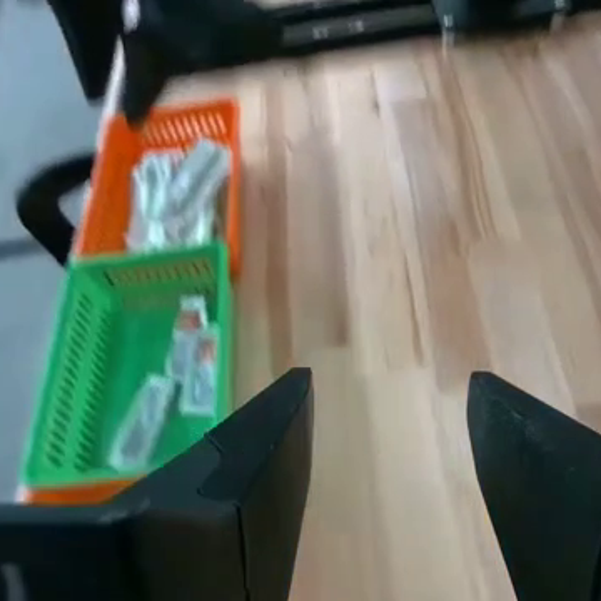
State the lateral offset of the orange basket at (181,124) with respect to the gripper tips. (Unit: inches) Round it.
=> Close to 6 inches to the left.
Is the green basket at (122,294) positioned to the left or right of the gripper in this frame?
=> I'd say left.
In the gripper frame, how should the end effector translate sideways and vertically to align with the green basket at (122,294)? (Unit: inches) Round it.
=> Move 7 inches to the left and 3 inches down.
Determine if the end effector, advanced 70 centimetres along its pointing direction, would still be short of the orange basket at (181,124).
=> No.
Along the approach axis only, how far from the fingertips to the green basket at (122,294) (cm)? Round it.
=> About 27 centimetres along the axis.
